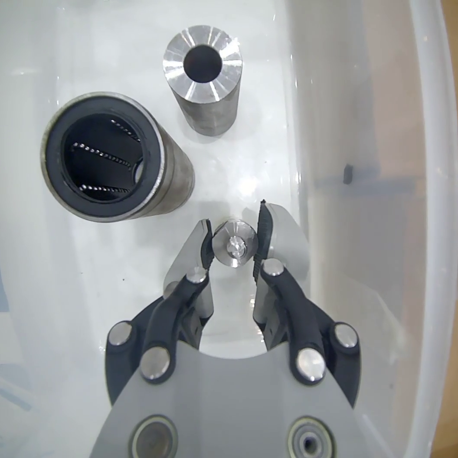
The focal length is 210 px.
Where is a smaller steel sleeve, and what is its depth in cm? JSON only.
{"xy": [204, 77], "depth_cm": 10.3}
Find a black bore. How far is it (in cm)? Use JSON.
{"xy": [102, 159], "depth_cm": 10.5}
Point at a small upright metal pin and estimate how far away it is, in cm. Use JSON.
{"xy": [234, 251], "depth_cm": 11.1}
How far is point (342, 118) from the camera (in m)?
0.101
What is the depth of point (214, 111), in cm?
10.9
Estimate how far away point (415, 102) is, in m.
0.061
